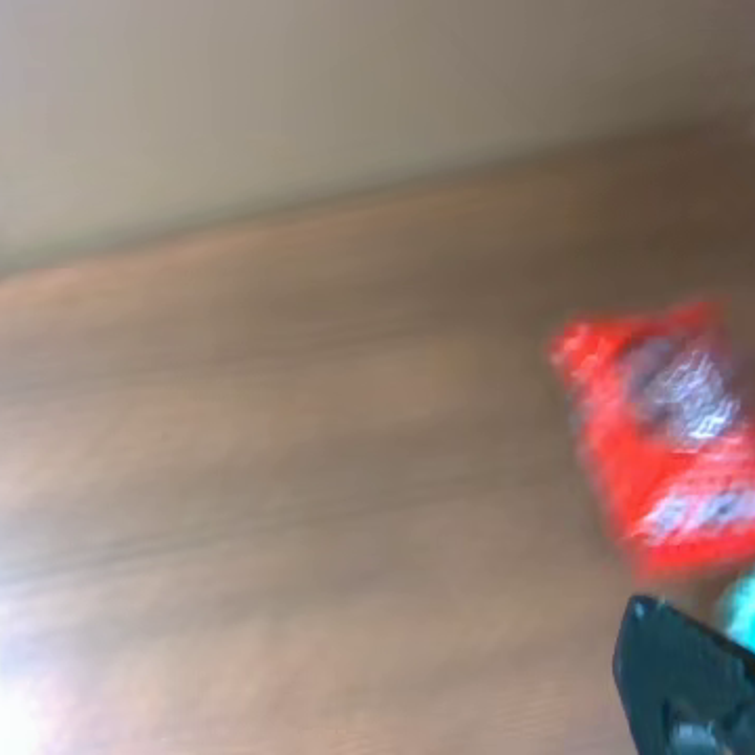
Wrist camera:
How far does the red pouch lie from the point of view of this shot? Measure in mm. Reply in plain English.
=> Roughly 394 mm from the viewpoint.
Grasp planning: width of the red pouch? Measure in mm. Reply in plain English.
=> roughly 107 mm
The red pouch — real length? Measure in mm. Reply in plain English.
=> 158 mm end to end.
